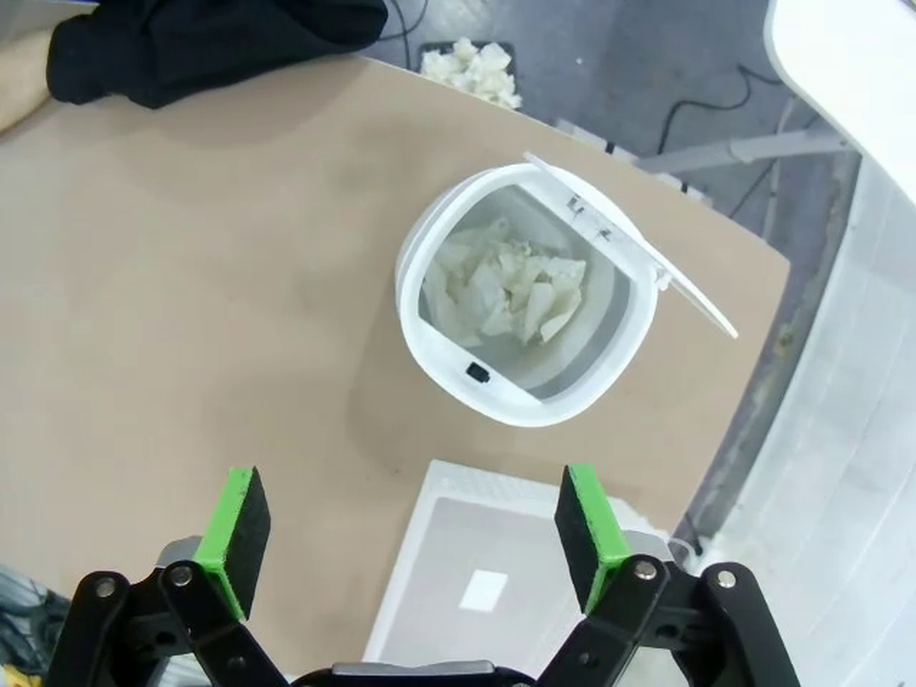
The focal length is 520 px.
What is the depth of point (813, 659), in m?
0.975
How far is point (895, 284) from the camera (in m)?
1.101
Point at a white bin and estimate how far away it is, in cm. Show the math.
Pixel: (530, 400)
Edges: (455, 395), (633, 223)
Apparent size = √((633 - 455)² + (395 - 223)²) = 248 px
Real size ≈ 13.4 cm
Depth = focal length × real size / apparent size = 520 × 13.4 / 248 = 28.1 cm
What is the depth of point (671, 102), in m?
1.220
